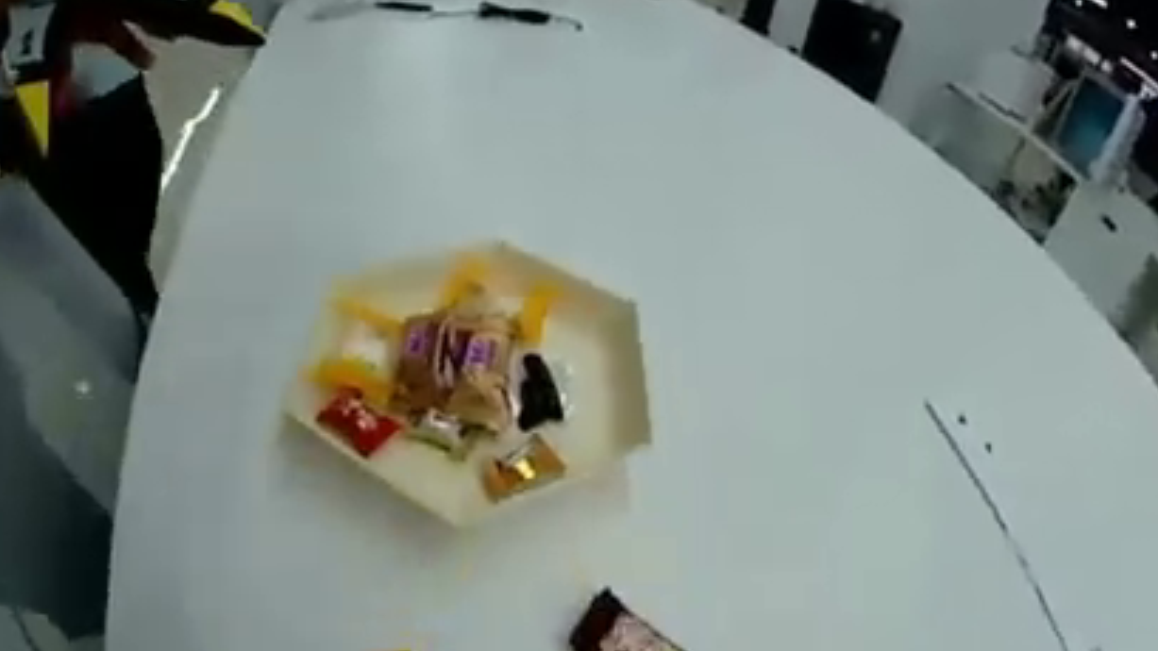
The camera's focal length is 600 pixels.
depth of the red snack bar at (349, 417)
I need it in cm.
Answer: 31.6
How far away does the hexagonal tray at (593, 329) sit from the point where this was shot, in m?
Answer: 0.399
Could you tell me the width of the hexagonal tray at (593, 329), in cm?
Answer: 20.5
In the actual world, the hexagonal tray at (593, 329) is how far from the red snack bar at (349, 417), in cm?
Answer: 17.2
